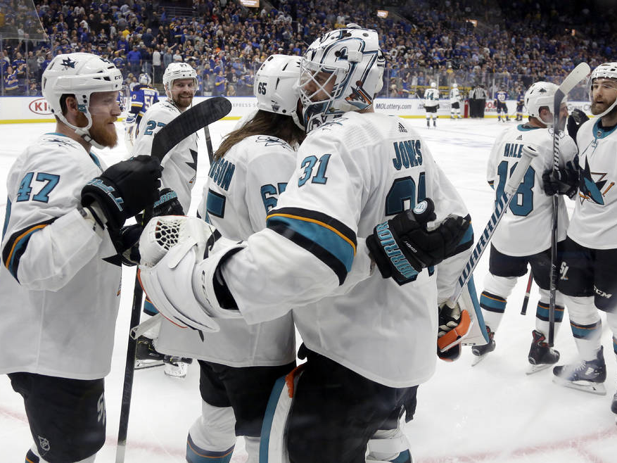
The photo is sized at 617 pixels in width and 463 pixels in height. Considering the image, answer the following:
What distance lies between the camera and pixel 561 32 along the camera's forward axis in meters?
29.8

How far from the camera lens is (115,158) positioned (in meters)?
9.18

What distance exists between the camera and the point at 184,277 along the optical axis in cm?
107

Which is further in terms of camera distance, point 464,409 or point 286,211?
point 464,409

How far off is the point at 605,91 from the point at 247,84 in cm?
1406

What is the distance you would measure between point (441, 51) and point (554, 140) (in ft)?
78.6

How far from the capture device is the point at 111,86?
184cm

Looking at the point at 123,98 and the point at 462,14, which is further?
the point at 462,14

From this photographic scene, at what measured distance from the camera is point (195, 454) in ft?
6.73

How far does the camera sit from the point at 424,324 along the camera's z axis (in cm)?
142

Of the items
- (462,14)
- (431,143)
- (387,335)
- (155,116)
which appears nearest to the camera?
(387,335)

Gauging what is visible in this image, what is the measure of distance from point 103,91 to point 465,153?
10137 millimetres

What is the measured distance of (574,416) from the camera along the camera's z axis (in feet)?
9.49

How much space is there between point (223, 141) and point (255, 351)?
657mm

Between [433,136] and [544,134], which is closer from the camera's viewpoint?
[544,134]

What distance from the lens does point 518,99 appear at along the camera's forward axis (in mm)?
20495

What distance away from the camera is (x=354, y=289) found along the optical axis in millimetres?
1378

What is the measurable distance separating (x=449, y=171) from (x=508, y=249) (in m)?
5.92

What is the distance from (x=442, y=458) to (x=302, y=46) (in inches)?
808

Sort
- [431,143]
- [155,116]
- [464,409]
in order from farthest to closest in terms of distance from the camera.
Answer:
[431,143] → [155,116] → [464,409]

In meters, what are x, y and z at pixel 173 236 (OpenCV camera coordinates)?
(-0.26, 0.01, 1.14)

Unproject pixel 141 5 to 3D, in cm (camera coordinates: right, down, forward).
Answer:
(-545, -740, 1981)

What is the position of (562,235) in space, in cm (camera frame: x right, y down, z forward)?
(142, 2, 333)
